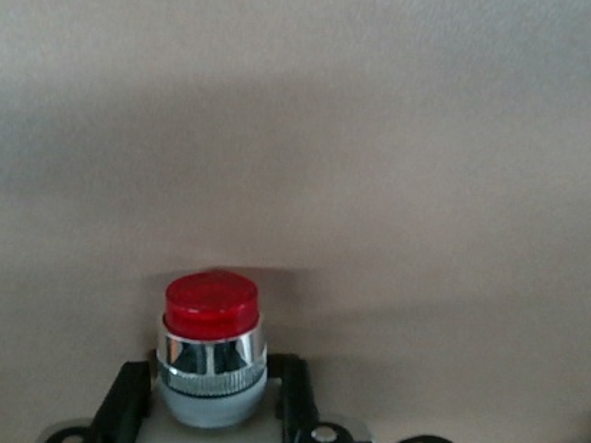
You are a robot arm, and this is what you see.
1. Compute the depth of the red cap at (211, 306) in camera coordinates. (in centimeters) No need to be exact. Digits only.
13
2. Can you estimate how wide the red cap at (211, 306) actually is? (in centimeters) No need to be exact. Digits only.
2
